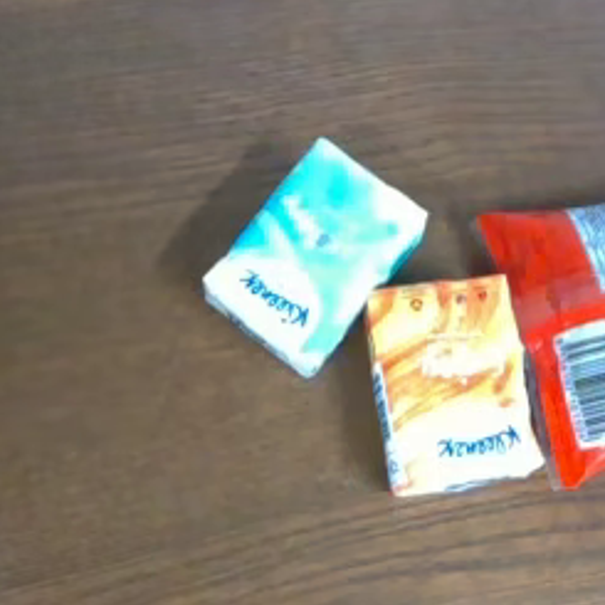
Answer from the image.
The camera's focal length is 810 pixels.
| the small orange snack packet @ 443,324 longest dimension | 3 inches |
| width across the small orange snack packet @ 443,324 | 2 inches |
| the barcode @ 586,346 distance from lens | 11 inches |
